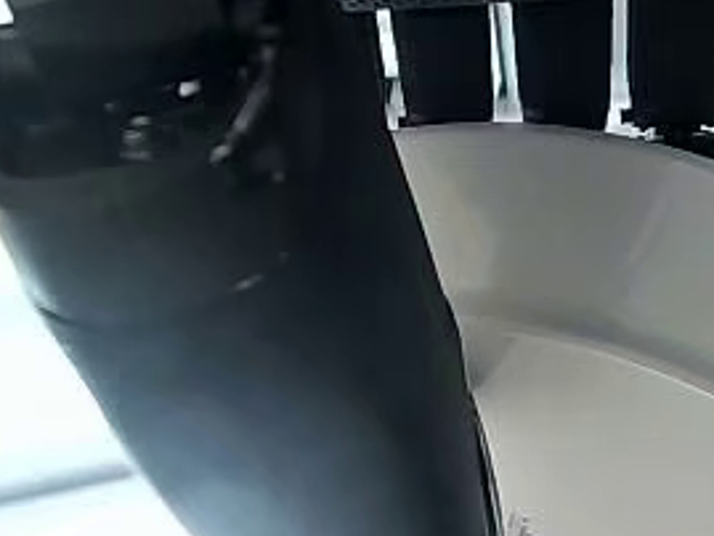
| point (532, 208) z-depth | 0.113 m |
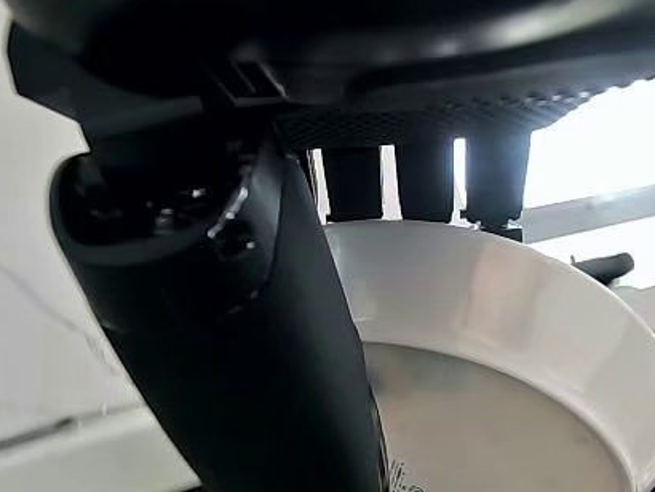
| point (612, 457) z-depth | 0.106 m |
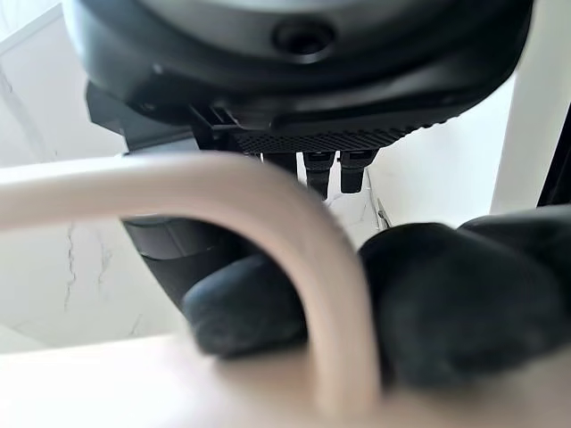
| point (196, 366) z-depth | 0.063 m |
